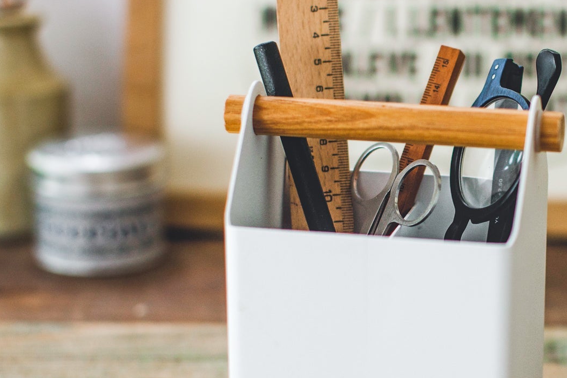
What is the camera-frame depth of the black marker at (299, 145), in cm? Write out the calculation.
Edge pixels: (264, 43), (322, 231)
Real size across the line of sight ≈ 9.5 cm
Size in the image = √((322 − 264)² + (231 − 43)²) = 197 px
Focal length ≈ 870 px
Depth = focal length × real size / size in the image = 870 × 9.5 / 197 = 42.0 cm
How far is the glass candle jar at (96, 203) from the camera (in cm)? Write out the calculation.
Edge pixels: (97, 133), (97, 275)
Real size across the line of sight ≈ 12.0 cm
Size in the image = 275 − 133 = 142 px
Depth = focal length × real size / size in the image = 870 × 12.0 / 142 = 73.5 cm
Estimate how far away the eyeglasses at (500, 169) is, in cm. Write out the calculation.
Edge pixels: (550, 49), (488, 242)
Real size across the line of sight ≈ 9.7 cm
Size in the image = √((550 − 488)² + (242 − 49)²) = 203 px
Depth = focal length × real size / size in the image = 870 × 9.7 / 203 = 41.6 cm
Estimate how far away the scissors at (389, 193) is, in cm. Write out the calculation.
Edge pixels: (386, 142), (386, 235)
Real size across the line of sight ≈ 4.7 cm
Size in the image = 235 − 142 = 93 px
Depth = focal length × real size / size in the image = 870 × 4.7 / 93 = 44.0 cm
